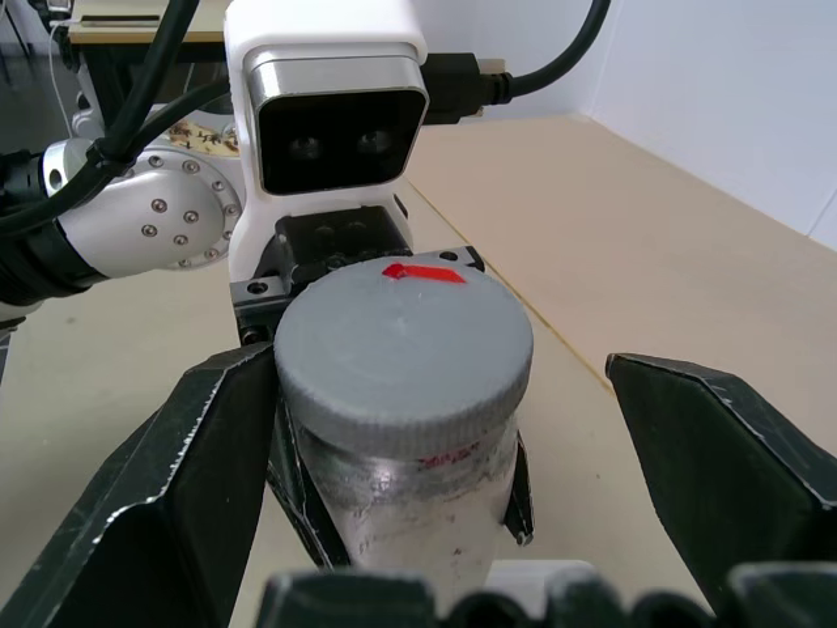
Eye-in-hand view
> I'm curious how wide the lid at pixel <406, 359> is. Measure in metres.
~0.045 metres
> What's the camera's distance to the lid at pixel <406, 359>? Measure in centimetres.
~8.8 centimetres
